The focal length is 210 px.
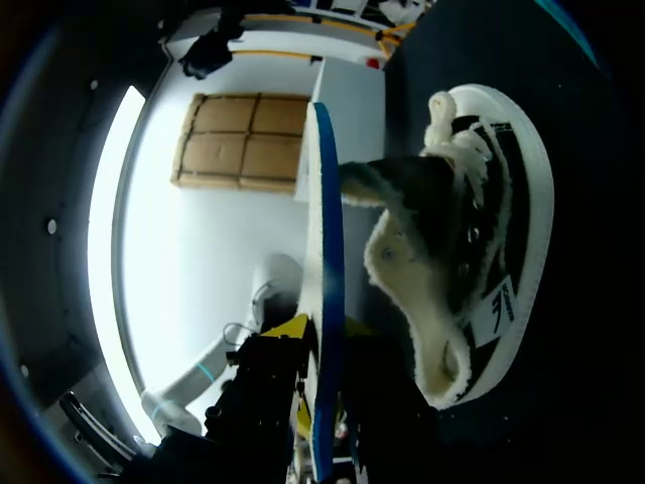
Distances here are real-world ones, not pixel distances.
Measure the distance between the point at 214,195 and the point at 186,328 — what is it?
1.109m

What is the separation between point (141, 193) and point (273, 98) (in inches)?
54.18

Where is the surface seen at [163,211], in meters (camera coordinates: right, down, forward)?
(-1.283, -0.224, 1.368)

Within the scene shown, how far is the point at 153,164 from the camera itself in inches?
52.58

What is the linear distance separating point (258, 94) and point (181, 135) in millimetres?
695

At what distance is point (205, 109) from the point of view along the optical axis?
1310mm

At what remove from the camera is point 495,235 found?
3.20 inches

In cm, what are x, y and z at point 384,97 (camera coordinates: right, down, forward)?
(12.9, -29.8, 36.5)

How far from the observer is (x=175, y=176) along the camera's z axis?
1288 millimetres

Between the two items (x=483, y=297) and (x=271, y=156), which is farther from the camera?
(x=271, y=156)

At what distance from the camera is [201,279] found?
142.9 cm

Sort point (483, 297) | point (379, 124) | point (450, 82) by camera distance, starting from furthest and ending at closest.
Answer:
1. point (379, 124)
2. point (450, 82)
3. point (483, 297)

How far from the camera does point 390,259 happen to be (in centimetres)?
15.1

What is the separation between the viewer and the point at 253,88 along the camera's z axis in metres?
1.446

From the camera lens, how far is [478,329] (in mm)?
84

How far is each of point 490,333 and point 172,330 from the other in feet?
6.586

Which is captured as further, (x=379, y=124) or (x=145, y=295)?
(x=145, y=295)

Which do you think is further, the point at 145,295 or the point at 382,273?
the point at 145,295

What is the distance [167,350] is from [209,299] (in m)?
0.739

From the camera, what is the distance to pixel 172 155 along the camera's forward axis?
1368mm

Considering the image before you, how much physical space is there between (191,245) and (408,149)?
1608mm

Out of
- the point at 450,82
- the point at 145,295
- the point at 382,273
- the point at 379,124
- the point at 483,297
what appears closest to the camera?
the point at 483,297

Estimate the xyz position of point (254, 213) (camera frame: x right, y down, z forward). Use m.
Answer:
(-0.496, -0.187, 1.493)
